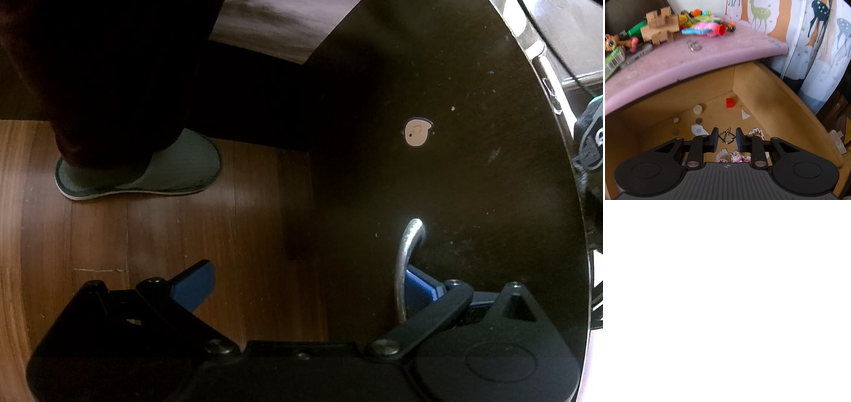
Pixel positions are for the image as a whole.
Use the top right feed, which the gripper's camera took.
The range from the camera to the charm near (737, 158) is 0.241 m.
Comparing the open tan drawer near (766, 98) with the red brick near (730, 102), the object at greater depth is the red brick.
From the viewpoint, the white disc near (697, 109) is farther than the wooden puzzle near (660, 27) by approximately 0.167 m.
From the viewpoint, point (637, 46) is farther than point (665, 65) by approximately 0.027 m.
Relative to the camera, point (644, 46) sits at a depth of 0.152 m.
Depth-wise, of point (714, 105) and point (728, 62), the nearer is point (728, 62).
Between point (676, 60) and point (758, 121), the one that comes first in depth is point (676, 60).
